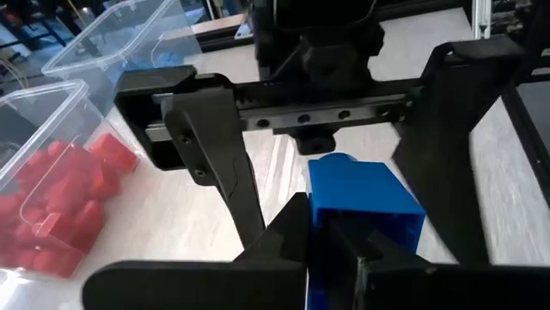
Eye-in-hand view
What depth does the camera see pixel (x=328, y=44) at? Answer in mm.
around 116 millimeters

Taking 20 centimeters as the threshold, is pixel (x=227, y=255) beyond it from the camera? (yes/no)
yes

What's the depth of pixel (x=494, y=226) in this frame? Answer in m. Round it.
around 0.26 meters

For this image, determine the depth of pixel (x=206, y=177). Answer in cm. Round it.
around 13 centimeters

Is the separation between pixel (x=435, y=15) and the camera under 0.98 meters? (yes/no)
yes

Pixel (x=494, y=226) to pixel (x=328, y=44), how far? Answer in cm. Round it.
around 25 centimeters

